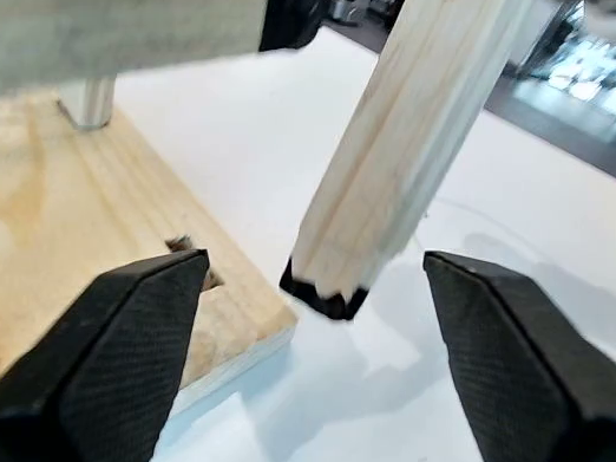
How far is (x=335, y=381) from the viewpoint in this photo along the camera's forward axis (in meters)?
0.172

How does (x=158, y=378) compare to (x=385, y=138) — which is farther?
(x=385, y=138)

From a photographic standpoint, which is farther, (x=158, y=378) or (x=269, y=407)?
(x=269, y=407)

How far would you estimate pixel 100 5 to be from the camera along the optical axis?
0.070 meters

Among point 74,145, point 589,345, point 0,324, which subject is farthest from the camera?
point 74,145

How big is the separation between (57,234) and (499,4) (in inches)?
7.80

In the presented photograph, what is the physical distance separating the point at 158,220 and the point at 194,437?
0.108m

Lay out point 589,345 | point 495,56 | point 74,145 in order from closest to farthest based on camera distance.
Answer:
point 589,345
point 495,56
point 74,145

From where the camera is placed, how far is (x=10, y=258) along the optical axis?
0.526 ft

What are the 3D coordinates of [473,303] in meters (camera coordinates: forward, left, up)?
(0.073, -0.034, -0.015)

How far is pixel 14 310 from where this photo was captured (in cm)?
14.5

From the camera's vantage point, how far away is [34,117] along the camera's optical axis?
0.226m

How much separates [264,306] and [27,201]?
0.132 m

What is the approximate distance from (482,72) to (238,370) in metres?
0.147

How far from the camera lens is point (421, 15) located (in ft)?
0.342

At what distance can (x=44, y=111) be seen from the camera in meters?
0.231

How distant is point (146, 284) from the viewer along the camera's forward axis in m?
0.070

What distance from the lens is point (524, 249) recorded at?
0.316 metres

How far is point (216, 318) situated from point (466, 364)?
0.114 m

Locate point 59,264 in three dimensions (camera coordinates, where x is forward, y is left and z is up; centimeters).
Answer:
(16.3, 11.2, -1.5)

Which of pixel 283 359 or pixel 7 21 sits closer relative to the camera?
pixel 7 21

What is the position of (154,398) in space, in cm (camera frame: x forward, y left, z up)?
(7.1, 3.1, -3.3)

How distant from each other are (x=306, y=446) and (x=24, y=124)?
0.241 m
